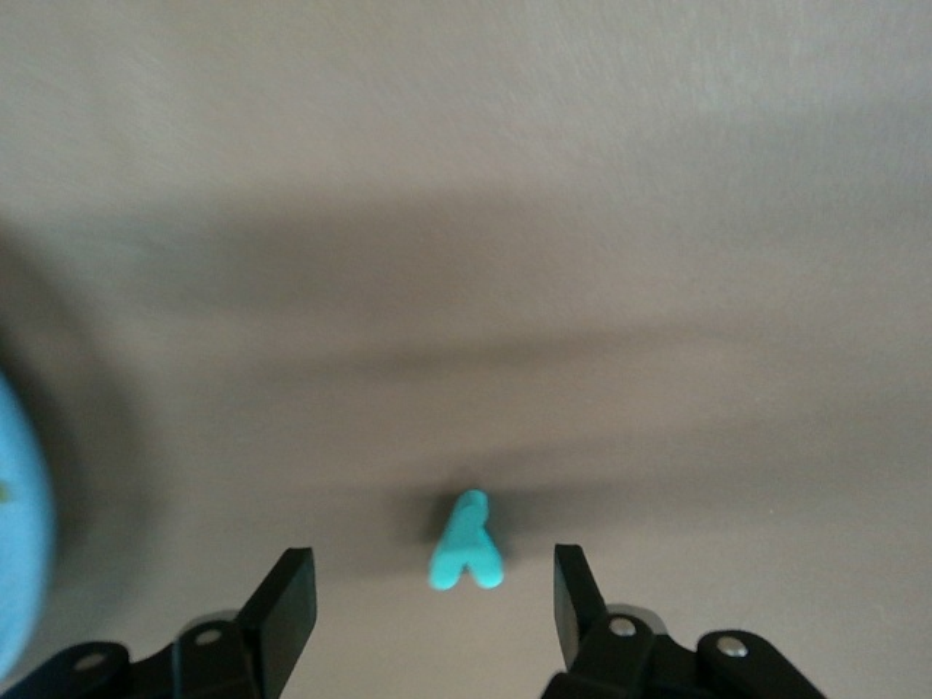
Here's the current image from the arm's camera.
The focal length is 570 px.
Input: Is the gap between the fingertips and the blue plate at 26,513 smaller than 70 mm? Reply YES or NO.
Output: NO
